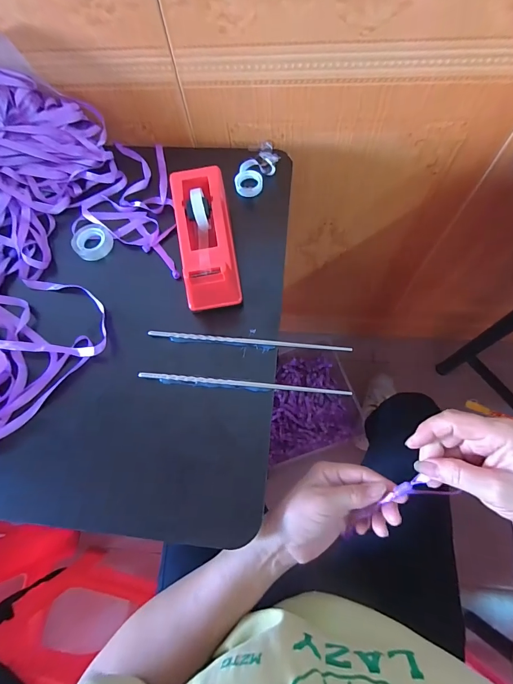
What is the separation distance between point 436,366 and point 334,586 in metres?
0.79

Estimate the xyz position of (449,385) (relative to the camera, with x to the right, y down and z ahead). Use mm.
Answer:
(600, 134, 1068)

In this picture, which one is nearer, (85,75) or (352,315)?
(85,75)

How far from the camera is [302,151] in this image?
531mm

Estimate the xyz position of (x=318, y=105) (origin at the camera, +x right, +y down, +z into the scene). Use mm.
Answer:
(84, -320, 463)

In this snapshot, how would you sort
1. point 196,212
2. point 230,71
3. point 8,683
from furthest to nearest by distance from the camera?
1. point 8,683
2. point 230,71
3. point 196,212

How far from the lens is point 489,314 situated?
980 mm

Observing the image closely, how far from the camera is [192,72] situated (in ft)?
1.44

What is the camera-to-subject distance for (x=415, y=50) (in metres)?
0.39

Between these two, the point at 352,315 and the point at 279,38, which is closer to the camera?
the point at 279,38

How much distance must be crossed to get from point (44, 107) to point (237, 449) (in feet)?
1.71

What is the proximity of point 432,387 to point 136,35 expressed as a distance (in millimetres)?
1117

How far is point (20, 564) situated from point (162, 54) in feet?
3.77

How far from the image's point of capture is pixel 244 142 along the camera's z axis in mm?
519

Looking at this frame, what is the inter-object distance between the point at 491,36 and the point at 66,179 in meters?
0.54

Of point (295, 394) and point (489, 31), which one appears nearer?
point (489, 31)

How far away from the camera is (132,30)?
1.307 feet

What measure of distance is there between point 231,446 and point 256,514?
0.07 m

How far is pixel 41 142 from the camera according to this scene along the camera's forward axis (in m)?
0.46

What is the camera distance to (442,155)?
516mm

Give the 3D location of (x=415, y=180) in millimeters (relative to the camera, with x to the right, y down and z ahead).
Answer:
(260, -263, 559)

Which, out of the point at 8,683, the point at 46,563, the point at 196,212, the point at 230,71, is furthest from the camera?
the point at 46,563

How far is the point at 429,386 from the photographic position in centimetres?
110.8
